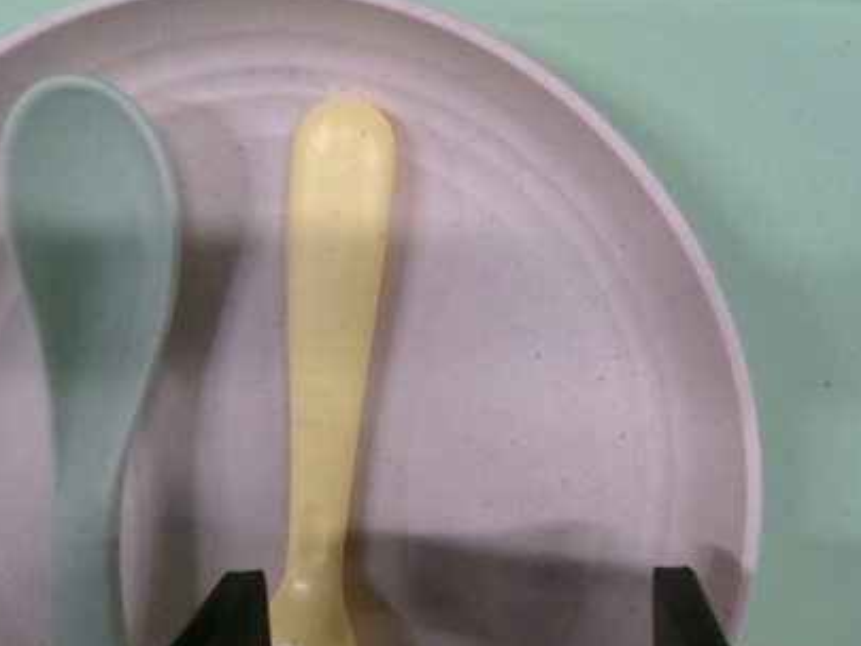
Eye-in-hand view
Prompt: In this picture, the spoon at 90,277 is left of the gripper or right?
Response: left

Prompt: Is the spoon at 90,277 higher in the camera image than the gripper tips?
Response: yes

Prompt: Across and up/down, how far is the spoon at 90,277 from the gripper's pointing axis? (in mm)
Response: left by 75 / up by 64

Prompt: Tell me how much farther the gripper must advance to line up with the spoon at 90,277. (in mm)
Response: 9

